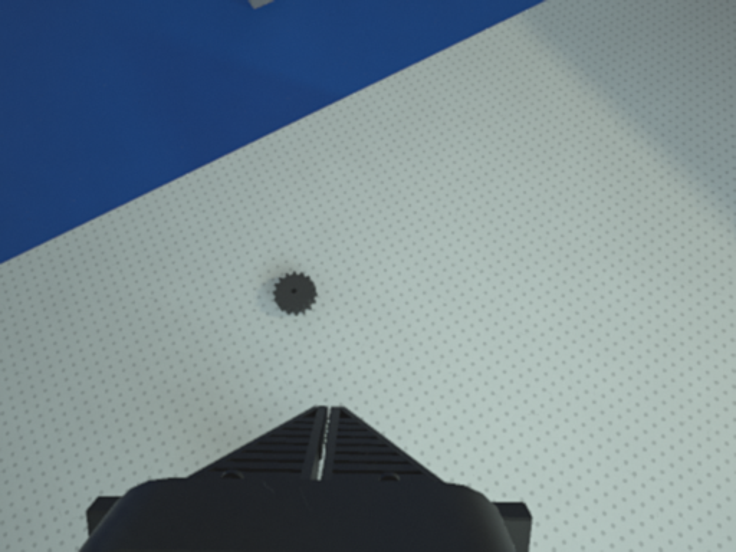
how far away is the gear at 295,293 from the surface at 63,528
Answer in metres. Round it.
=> 0.29 m
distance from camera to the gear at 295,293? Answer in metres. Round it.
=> 0.47 m
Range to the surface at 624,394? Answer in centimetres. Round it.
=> 43 cm
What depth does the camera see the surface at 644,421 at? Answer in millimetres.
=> 420 mm
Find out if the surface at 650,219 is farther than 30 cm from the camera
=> yes
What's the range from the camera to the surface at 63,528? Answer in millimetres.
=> 410 mm
